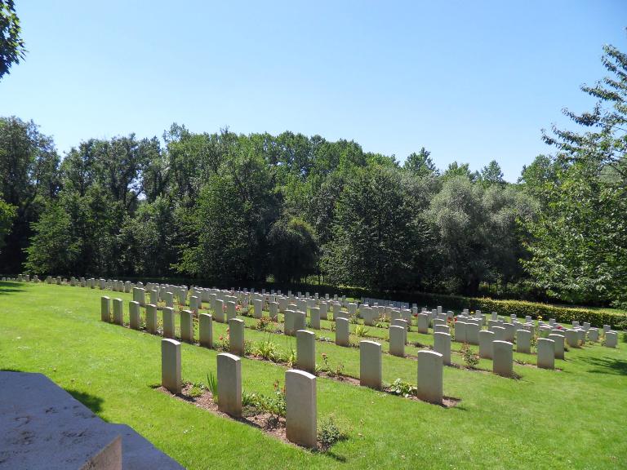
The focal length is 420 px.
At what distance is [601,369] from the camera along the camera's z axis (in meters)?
12.4

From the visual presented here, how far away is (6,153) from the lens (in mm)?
43156

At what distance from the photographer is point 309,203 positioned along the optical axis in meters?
45.9

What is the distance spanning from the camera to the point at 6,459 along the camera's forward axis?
282 cm

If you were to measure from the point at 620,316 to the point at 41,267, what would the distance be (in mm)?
41967

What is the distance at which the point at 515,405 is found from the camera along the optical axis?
8.13 m

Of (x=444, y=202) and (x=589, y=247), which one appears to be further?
(x=444, y=202)

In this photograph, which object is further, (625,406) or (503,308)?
(503,308)

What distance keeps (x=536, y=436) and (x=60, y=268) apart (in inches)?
1538

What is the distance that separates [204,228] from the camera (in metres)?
35.8

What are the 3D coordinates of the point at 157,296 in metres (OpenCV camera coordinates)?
(-7.28, 2.87, 19.53)

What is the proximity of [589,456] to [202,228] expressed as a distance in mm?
32920

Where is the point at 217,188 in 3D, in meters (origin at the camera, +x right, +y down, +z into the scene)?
(-8.26, -3.97, 36.09)

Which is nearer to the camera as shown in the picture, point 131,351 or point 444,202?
point 131,351

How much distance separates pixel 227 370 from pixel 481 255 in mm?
29120

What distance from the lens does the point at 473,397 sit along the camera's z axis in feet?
27.5

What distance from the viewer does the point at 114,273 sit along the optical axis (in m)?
40.2

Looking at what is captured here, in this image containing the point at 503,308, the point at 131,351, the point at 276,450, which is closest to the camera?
the point at 276,450

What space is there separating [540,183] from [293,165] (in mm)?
39084

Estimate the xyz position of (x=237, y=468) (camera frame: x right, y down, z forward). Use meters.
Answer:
(-0.94, 2.88, 5.16)

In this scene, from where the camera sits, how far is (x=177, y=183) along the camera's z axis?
50.2 meters

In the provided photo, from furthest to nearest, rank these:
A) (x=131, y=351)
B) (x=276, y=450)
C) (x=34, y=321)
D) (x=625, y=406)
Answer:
(x=34, y=321)
(x=131, y=351)
(x=625, y=406)
(x=276, y=450)

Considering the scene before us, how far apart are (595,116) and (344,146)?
193ft
